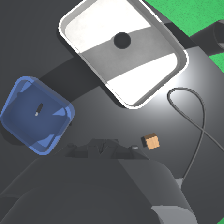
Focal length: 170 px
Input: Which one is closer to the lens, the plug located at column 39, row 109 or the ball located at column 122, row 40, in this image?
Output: Going with the ball.
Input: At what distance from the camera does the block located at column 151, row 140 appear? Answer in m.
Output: 0.392 metres from the camera.
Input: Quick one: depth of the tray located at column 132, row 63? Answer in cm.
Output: It's 38.8 centimetres away.
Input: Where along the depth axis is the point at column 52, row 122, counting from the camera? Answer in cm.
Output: The point at column 52, row 122 sits about 41.2 centimetres away.
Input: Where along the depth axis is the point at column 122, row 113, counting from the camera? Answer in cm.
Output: Close to 41.0 centimetres.
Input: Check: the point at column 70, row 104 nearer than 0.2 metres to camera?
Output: no
